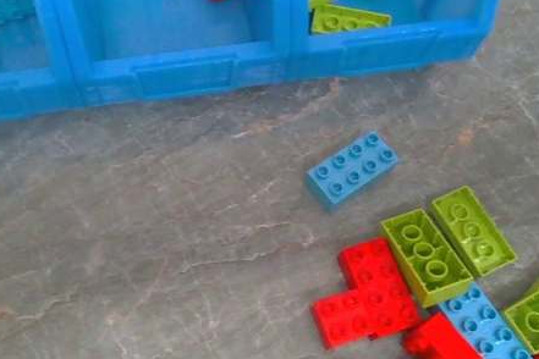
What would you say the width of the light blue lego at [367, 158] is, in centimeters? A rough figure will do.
3 centimetres
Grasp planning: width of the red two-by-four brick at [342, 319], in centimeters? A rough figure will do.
3 centimetres
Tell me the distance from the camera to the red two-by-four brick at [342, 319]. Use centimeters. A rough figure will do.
32 centimetres
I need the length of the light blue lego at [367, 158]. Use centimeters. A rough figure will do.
7 centimetres
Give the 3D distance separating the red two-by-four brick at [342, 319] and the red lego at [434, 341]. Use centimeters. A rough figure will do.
6 centimetres
